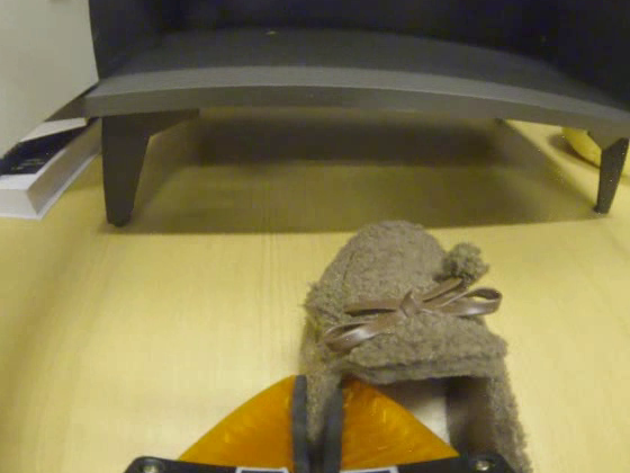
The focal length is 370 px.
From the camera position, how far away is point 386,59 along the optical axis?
0.231 metres

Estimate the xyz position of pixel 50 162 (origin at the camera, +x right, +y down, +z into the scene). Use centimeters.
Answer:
(-25.5, -7.4, 27.0)

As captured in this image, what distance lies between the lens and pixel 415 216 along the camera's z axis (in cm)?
29.2

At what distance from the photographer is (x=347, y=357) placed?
12.3 centimetres

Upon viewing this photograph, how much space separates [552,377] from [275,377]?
0.575 feet

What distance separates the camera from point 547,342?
0.200 meters

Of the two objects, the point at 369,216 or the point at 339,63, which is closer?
the point at 339,63

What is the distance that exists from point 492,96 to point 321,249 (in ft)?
0.544

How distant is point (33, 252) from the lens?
0.232 metres

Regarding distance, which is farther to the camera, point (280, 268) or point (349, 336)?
point (280, 268)

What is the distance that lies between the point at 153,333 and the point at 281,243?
0.116m

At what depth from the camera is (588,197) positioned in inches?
13.19

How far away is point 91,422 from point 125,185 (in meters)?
0.183

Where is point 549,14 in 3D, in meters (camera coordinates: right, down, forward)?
(0.323, -0.328, 0.316)

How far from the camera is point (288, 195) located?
305mm

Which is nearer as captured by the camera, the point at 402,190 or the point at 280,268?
the point at 280,268

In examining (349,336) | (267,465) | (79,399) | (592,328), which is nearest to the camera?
(267,465)

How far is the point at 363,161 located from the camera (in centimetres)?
35.2

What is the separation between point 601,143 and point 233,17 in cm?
43.5

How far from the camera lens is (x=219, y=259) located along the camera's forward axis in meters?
0.245

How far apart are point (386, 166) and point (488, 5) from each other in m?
0.301

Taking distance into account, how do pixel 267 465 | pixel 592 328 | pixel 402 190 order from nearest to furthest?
1. pixel 267 465
2. pixel 592 328
3. pixel 402 190

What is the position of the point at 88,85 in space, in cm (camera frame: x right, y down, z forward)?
(-13.0, -9.5, 15.9)
